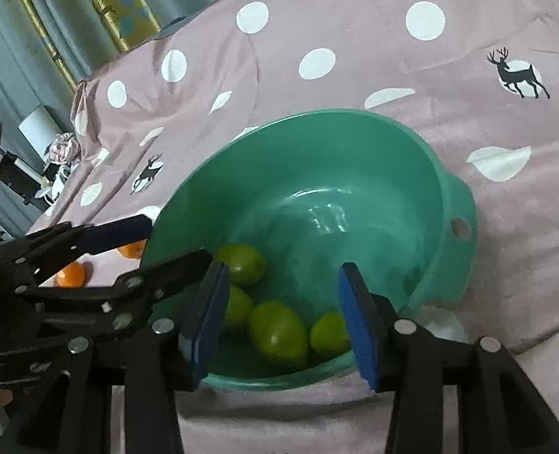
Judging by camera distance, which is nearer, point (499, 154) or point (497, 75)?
point (499, 154)

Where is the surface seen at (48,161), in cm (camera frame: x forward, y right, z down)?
(74.6, -77.6, -19.3)

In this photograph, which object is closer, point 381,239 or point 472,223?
point 472,223

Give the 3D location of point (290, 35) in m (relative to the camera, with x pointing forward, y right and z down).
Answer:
(0.458, 0.019, -0.348)

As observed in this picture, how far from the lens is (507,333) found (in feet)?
0.44

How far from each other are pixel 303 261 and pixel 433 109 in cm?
22.0

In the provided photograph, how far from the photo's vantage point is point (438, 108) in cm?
27.3

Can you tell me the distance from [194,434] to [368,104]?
1.252 ft

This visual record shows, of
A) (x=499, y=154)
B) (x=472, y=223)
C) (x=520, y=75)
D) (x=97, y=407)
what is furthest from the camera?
(x=520, y=75)

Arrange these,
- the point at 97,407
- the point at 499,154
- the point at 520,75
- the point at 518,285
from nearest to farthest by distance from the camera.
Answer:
the point at 97,407 → the point at 518,285 → the point at 499,154 → the point at 520,75

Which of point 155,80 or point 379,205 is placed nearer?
point 379,205

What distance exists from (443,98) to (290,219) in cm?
22.9

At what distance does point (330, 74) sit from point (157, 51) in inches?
15.57

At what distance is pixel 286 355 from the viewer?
15.8 cm

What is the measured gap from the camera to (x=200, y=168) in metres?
0.24

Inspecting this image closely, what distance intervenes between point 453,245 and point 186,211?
0.662ft

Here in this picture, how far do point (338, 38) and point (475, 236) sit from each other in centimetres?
44.9

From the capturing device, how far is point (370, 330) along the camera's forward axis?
79 mm

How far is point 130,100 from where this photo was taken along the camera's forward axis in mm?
603

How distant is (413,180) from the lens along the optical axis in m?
0.18

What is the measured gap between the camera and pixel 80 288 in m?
0.11

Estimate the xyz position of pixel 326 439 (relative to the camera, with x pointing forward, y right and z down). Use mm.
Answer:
(134, 25, 122)

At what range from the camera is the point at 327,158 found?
243 mm
